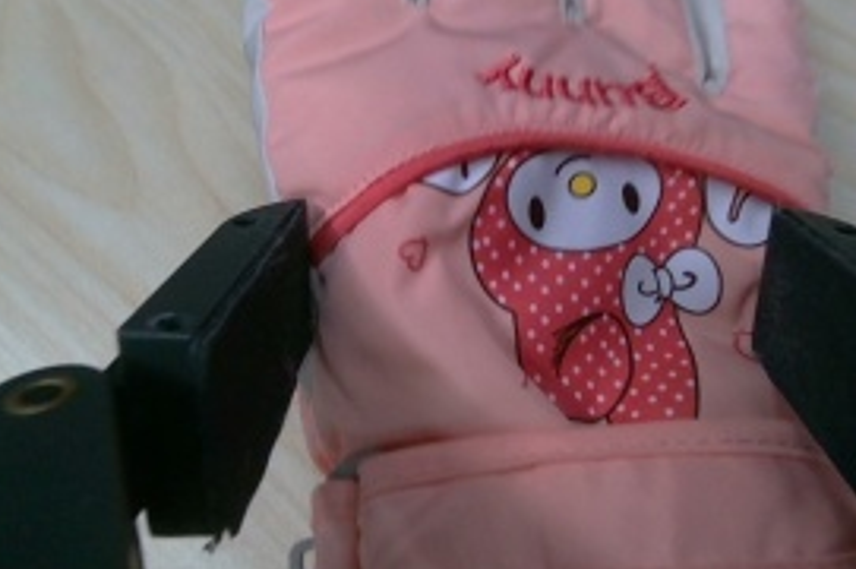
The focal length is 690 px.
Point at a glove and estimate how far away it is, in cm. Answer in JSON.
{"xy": [535, 90], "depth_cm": 9.7}
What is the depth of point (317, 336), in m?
0.093
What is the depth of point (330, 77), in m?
0.102
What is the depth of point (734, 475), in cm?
8.2
